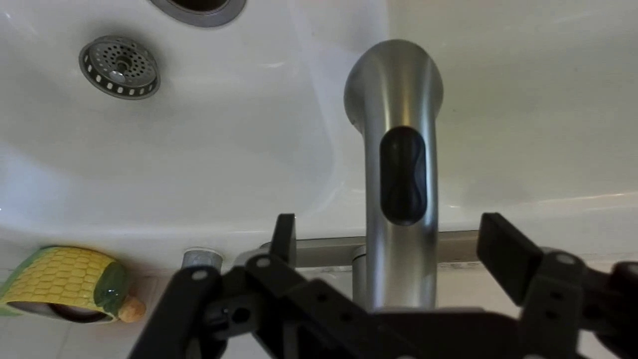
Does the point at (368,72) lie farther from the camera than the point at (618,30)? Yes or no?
no

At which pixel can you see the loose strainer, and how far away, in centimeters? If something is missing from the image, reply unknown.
(119,67), 43.0 cm

